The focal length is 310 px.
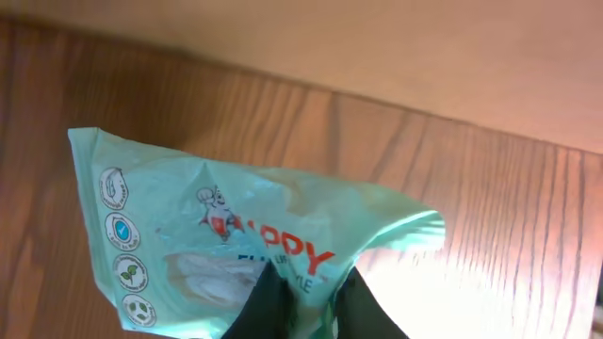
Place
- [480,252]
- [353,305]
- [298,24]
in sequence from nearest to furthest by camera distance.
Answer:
[353,305], [298,24], [480,252]

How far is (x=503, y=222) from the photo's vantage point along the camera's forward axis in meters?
0.257

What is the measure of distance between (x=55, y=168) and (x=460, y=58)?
27.2 cm

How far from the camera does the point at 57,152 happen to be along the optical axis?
21.6 centimetres

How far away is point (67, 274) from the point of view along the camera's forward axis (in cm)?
21.6

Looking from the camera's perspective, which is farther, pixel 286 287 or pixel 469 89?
pixel 469 89

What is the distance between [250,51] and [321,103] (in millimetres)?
69

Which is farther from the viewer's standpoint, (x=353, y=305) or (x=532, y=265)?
(x=532, y=265)

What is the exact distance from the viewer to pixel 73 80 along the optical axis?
8.72 inches

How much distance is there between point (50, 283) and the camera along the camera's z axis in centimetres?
21.4

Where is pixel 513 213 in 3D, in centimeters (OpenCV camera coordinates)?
(18.3, 3.8, 25.8)

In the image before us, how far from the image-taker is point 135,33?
0.210m

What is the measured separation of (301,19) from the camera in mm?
156

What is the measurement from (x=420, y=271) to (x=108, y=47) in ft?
0.978

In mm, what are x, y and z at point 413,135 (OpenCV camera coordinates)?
(93, -27, 249)

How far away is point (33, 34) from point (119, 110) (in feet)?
0.264

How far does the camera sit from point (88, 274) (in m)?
0.217
